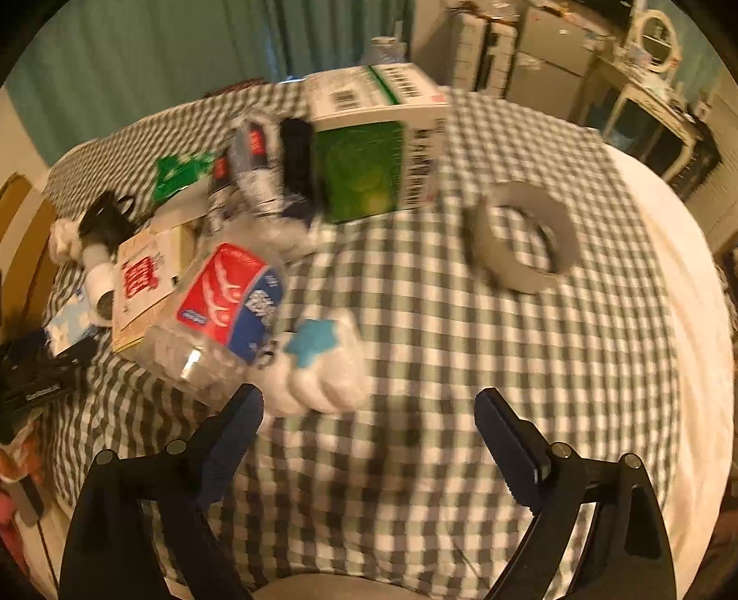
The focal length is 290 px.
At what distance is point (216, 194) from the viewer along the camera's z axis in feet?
0.556

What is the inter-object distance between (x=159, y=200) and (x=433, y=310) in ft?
0.820

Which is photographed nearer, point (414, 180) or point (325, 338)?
point (325, 338)

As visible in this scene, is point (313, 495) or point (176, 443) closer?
point (176, 443)

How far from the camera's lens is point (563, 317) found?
0.574ft

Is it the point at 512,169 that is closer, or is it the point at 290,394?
the point at 290,394

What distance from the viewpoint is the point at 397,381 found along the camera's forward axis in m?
0.158

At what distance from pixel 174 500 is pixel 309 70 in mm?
2177

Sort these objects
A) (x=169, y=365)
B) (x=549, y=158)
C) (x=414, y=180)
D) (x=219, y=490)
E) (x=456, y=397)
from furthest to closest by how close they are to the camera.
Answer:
(x=549, y=158) > (x=414, y=180) > (x=456, y=397) > (x=169, y=365) > (x=219, y=490)

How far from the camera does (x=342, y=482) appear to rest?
0.440 ft

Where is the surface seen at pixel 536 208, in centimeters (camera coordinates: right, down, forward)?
(13.6, -7.5, 19.7)

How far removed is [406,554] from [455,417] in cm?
8.9

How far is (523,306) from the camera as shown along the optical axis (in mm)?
179

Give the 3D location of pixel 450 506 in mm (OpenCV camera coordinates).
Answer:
(46, 117, 128)

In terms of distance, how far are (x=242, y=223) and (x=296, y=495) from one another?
16.7 centimetres

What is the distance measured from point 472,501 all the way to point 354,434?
0.082 metres

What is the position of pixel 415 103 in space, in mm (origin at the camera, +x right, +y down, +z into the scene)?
(25, -106, 127)

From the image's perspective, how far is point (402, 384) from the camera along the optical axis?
0.515 feet

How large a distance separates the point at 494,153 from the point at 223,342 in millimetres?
280

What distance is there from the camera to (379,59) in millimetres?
974

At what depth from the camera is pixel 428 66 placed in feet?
4.250

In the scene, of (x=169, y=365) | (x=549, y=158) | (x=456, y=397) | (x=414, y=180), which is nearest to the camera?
(x=169, y=365)

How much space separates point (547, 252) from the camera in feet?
0.639
